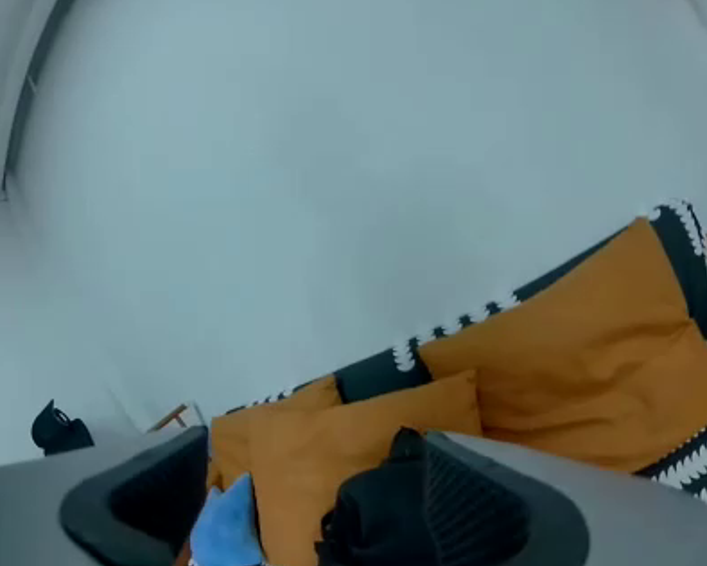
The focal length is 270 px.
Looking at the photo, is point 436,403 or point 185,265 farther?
point 185,265

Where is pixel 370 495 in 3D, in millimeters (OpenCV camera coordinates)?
(31, 277, 298)

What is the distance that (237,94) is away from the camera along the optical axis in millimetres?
574

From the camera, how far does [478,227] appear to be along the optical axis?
22.01 inches

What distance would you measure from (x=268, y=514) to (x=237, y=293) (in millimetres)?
585

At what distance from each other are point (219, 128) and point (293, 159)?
235 millimetres

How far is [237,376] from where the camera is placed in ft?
2.743

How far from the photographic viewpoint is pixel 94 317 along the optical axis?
38.57 inches

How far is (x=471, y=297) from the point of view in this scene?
0.600 m

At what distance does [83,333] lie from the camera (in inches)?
41.99

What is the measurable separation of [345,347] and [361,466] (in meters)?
0.327

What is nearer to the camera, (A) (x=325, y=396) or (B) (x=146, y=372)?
(A) (x=325, y=396)

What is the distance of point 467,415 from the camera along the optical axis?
421 mm

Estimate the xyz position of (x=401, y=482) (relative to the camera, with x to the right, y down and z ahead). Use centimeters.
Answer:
(6.8, 24.8, 29.2)

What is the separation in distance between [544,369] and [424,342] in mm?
275

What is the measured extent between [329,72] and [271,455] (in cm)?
85.9

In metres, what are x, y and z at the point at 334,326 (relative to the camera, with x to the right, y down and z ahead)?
(-0.048, 0.112, 0.697)

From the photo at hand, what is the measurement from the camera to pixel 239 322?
0.764 metres

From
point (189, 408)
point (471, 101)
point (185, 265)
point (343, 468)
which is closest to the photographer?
point (343, 468)

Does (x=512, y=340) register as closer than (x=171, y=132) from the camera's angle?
Yes

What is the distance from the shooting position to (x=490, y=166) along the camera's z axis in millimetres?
520

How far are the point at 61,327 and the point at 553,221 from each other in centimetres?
215.4

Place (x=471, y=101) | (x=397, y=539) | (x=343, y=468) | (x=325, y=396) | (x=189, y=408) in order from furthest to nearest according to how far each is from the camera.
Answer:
(x=189, y=408) > (x=325, y=396) > (x=471, y=101) > (x=343, y=468) > (x=397, y=539)
